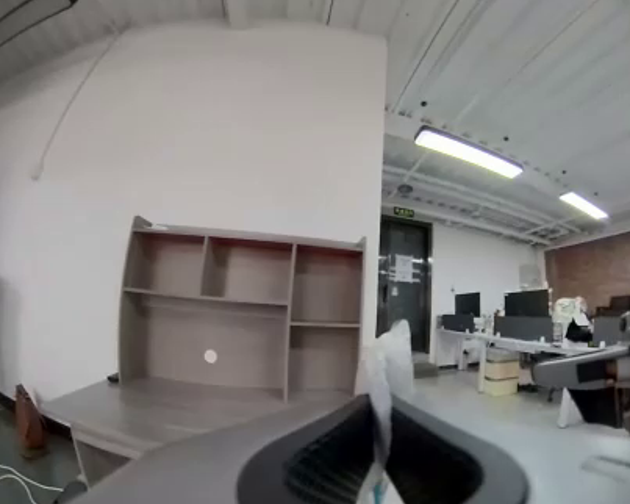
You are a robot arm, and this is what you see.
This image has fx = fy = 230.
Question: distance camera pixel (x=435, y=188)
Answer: Depth: 2836 millimeters.

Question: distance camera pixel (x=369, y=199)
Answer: Depth: 1026 millimeters.

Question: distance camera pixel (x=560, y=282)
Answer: Depth: 3221 millimeters.

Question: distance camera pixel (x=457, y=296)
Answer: Depth: 3130 millimeters.

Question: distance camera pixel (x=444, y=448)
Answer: Depth: 50 millimeters.

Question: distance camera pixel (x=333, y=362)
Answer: Depth: 854 millimeters.

